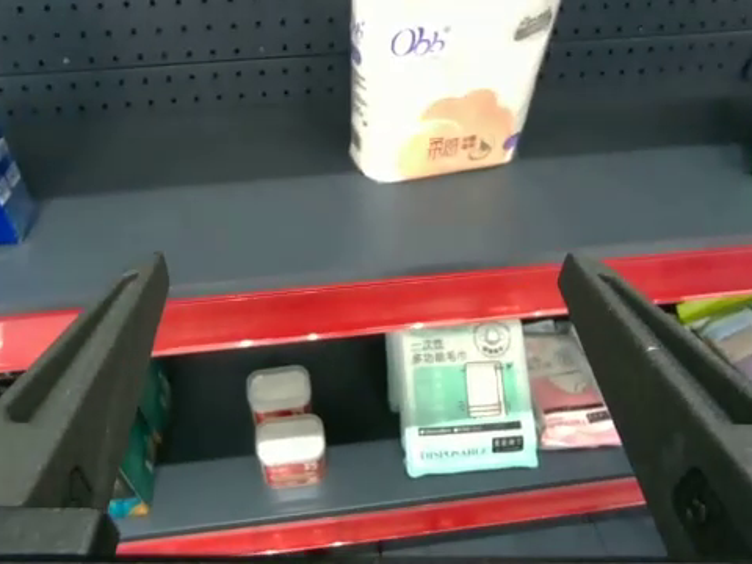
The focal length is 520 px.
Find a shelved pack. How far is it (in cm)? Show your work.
Pixel: (447, 86)
Edge pixels: (351, 91), (533, 91)
Span in the image = 533 - 351 = 182 px
True span ≈ 15.0 cm
Distance from the camera = focal length · true span / span in the image = 520 · 15.0 / 182 = 42.9 cm
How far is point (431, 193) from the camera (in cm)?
44.1
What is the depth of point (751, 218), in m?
0.403
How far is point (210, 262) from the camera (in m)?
0.384
